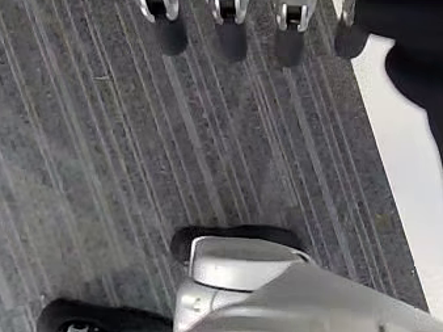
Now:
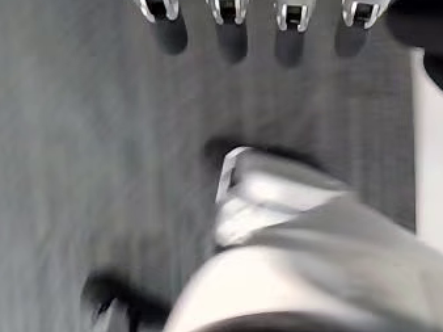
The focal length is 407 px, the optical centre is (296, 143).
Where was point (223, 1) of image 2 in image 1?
on the gripper
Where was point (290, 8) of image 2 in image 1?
on the gripper
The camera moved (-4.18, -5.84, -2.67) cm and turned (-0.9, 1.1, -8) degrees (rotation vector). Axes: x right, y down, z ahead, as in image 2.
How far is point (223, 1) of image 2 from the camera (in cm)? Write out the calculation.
Same point in image 1: it moves with the camera, so can't triangulate
Depth ≈ 15.3 cm
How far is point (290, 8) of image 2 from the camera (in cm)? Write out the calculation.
Same point in image 1: it moves with the camera, so can't triangulate
Depth ≈ 15.8 cm
